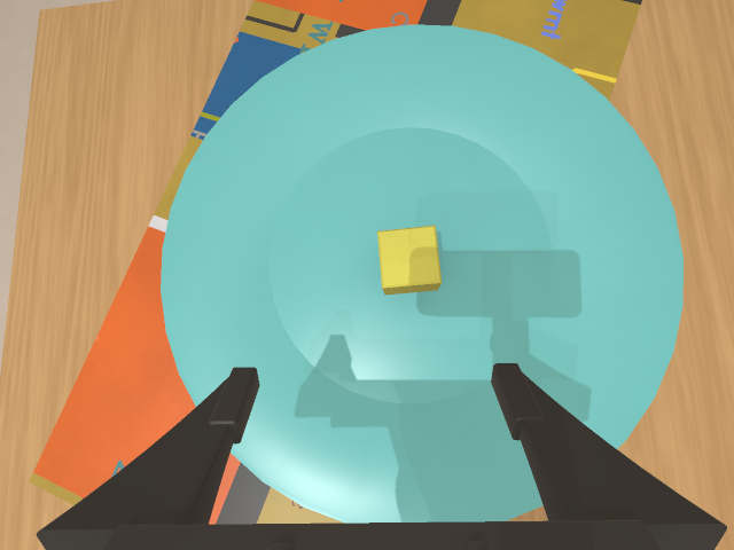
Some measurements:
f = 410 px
distance between the plate at (513,260) and the block at (410,260): 6.2 centimetres
shallower of the spot at (182,67) and the spot at (454,343): The spot at (454,343)
depth to the block at (410,260): 19.6 centimetres
depth excess of the spot at (6,64) over the spot at (565,76): 108.0 centimetres
the plate at (513,260) depth: 21.9 centimetres
real distance the spot at (565,76) to the spot at (677,358): 15.7 centimetres
range to the spot at (677,358): 20.7 centimetres
the spot at (598,427) observed depth: 19.1 centimetres
